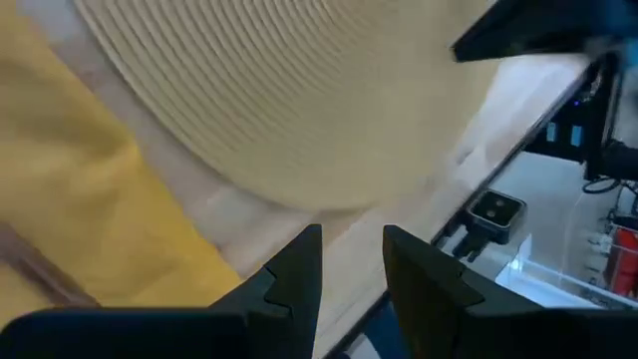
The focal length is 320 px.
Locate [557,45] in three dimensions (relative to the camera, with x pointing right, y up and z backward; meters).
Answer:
(0.141, 0.082, -0.190)

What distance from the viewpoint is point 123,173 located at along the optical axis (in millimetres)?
143

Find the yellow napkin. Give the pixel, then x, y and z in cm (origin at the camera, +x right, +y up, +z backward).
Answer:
(69, 199), at (-10.5, -0.7, -13.4)

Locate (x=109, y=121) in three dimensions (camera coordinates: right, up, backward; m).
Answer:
(-0.089, 0.026, -0.134)

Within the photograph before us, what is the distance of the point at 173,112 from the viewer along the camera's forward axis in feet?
0.49

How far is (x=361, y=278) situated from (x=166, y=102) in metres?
0.21

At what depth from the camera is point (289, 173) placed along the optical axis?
205 mm

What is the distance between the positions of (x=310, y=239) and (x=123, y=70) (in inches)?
4.33

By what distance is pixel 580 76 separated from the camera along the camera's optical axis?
1.604 feet

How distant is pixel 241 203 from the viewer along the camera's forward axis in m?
0.19

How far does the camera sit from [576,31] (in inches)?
7.02

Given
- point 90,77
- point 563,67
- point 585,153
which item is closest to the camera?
point 90,77

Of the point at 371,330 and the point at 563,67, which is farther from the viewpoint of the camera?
the point at 563,67

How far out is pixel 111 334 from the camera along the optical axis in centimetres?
3.5

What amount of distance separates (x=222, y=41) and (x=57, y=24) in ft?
0.21

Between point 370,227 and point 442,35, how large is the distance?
16.7 centimetres

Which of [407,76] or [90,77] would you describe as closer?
[90,77]

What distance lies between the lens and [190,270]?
0.17 metres
